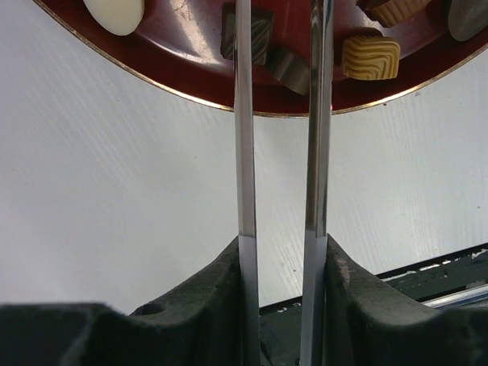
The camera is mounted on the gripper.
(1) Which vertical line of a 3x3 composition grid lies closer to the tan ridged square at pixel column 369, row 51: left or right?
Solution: right
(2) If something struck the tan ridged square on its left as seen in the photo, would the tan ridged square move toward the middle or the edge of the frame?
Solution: the edge
